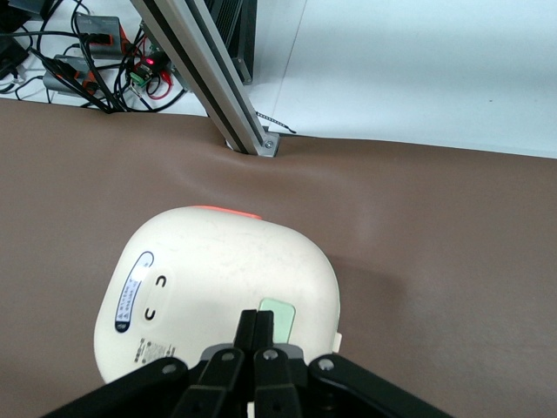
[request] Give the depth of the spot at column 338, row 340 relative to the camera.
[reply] 33.8 cm
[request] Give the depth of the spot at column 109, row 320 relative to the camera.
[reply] 26.2 cm
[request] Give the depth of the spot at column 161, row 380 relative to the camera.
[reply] 9.8 cm
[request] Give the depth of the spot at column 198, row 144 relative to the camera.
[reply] 51.1 cm
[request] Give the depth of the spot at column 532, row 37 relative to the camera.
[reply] 47.8 cm
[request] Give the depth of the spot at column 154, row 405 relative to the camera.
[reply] 9.6 cm
